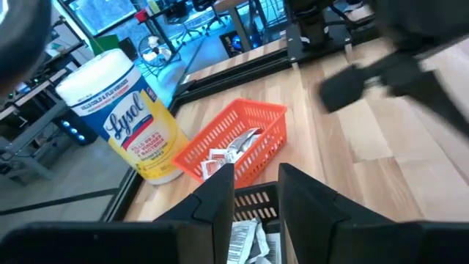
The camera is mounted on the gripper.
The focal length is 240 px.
Q: How far is the orange basket at [248, 114] from the end effector fingertips, in inches?
A: about 12.0 inches
Q: In its own camera frame, must the tool tip rise or drop to point straight at the black basket at [256, 198]?
A: down
Q: if the hand moves 4 inches straight ahead, does it still fall short of the black basket at [256, 198]
A: yes
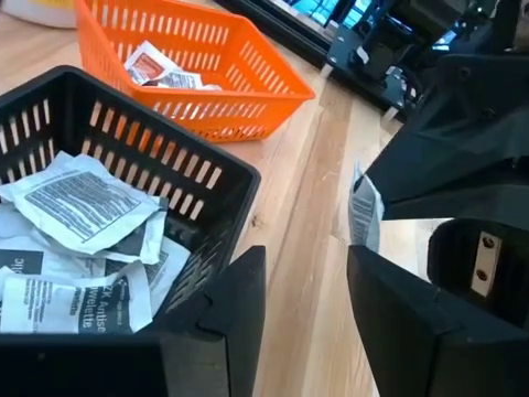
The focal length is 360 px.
Q: How far is the orange basket at [214, 43] from the end effector fingertips, in inches?
A: about 11.0 inches
Q: In its own camera frame, must the tool tip rise or drop to point straight at the white packet at [52, 304]?
A: down
Q: if the hand moves 2.9 inches straight ahead, does it still fall short of the black basket at [65, 114]
A: yes
